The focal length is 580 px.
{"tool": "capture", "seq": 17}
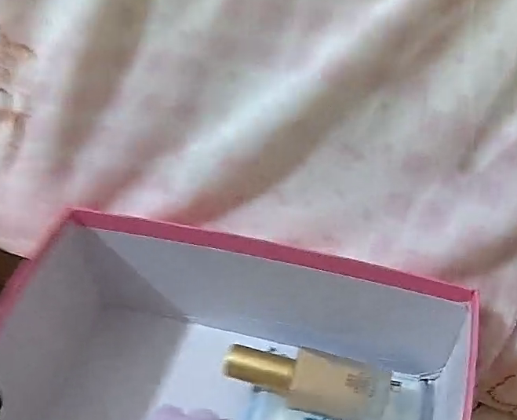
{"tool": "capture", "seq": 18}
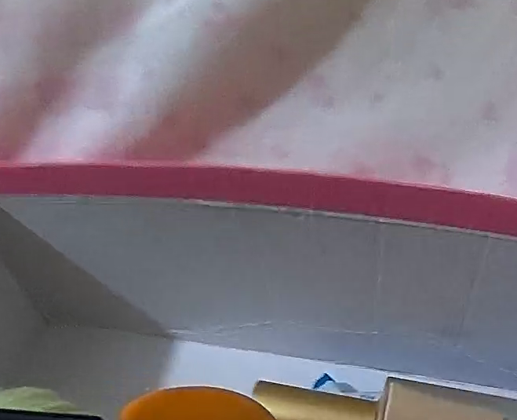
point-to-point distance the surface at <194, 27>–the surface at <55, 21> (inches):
2.2
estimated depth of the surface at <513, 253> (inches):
6.9
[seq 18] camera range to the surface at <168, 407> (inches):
5.2
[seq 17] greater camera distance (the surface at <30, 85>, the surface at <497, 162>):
surface at <30, 85>
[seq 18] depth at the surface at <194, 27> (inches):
7.8
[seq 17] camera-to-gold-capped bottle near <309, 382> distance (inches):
14.4
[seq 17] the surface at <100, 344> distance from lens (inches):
17.7
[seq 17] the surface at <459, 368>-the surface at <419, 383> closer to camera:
surface at <459, 368>
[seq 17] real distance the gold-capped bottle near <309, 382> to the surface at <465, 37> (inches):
9.2
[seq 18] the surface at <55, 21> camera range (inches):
8.3
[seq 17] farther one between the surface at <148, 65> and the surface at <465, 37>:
surface at <148, 65>
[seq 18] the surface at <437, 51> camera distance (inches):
7.3
